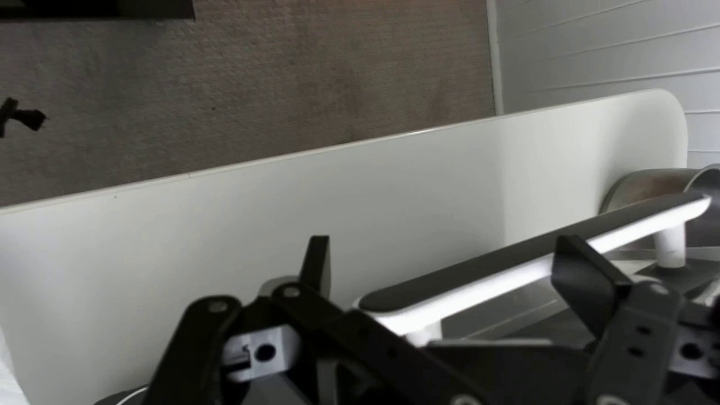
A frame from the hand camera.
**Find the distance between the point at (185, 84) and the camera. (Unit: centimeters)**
Approximately 93.9 centimeters

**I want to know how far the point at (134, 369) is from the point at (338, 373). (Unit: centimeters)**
Approximately 24.6 centimeters

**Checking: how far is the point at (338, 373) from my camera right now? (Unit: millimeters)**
Approximately 98 millimeters

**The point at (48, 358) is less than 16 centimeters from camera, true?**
Nope

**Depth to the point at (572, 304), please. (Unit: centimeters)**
Approximately 14.4 centimeters

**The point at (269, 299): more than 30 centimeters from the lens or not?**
Nope

